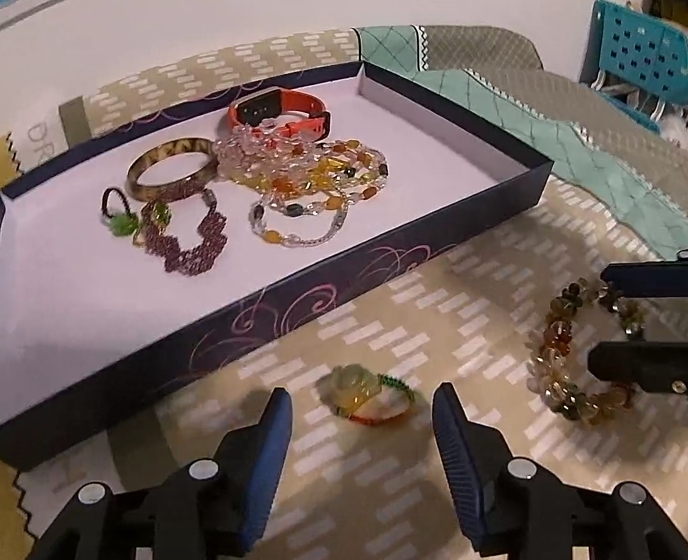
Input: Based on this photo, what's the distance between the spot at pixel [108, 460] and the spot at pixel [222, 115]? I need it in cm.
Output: 22.7 centimetres
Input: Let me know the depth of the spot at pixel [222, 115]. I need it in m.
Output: 0.248 metres
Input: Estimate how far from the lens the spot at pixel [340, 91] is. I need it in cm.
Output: 29.3 centimetres
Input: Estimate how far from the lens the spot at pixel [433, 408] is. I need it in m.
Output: 0.115 metres
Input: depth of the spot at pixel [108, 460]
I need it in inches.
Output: 4.3 inches
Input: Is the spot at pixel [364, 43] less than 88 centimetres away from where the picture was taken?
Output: Yes
